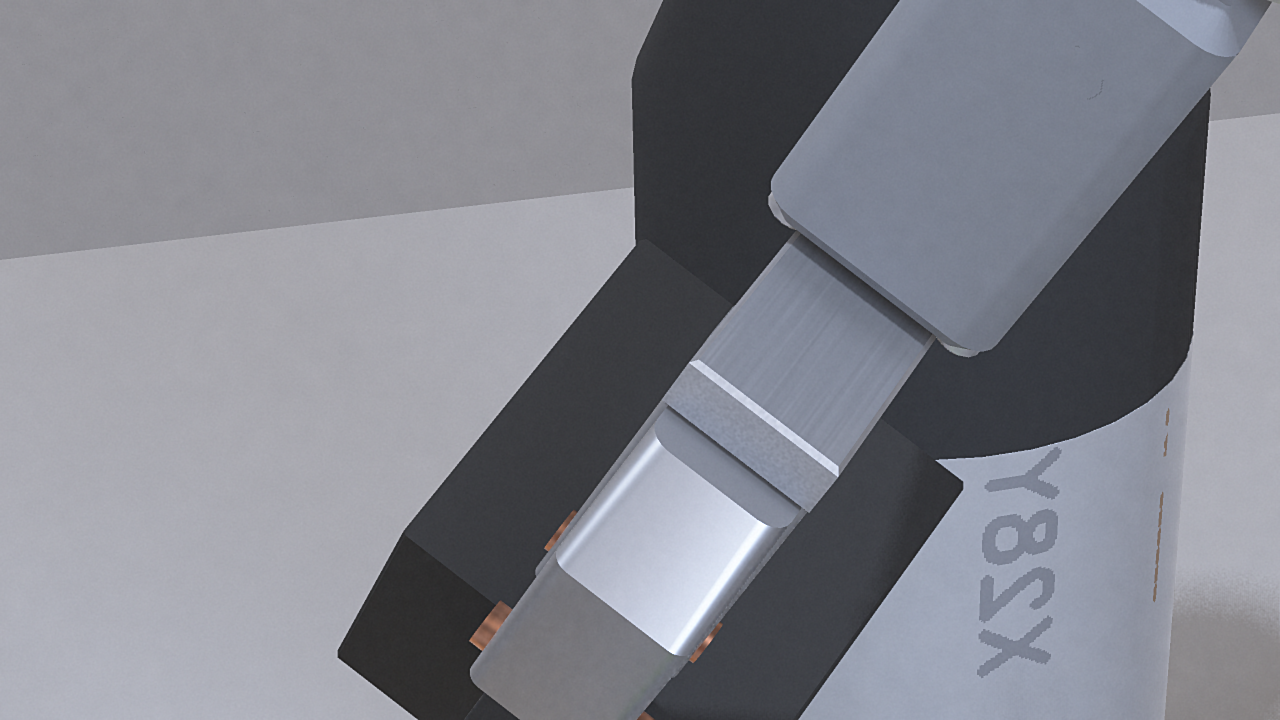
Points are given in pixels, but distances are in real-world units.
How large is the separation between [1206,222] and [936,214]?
1.721 feet

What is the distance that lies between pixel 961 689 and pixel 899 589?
0.018 m

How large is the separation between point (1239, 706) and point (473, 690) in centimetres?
31.4

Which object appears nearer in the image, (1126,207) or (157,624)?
(1126,207)

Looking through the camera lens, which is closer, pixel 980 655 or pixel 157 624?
pixel 980 655

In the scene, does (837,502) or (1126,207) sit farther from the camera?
(1126,207)

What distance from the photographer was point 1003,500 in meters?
0.423

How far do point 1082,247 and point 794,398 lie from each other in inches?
5.58

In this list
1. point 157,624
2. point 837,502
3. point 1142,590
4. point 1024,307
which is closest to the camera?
point 1024,307

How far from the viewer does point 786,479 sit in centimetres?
27.3

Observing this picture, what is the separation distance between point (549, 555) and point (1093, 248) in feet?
0.438

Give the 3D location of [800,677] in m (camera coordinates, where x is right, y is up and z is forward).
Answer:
(0.016, -0.031, 0.322)

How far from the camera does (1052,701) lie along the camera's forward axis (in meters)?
0.443

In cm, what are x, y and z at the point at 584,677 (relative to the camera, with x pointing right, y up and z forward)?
(-0.5, -2.7, 27.8)

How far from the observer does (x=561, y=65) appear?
9.835 feet

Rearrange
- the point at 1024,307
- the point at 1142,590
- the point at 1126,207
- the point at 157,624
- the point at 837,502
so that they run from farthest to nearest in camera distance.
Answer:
1. the point at 157,624
2. the point at 1142,590
3. the point at 1126,207
4. the point at 837,502
5. the point at 1024,307

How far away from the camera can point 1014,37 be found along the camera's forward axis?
0.873 feet

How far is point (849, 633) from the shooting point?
325 millimetres

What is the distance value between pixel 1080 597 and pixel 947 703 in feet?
0.074

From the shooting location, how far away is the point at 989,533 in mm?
425

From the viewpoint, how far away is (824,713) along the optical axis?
1.449 feet

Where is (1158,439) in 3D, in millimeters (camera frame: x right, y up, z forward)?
(69, -11, 436)

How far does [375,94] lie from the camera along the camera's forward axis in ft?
9.687
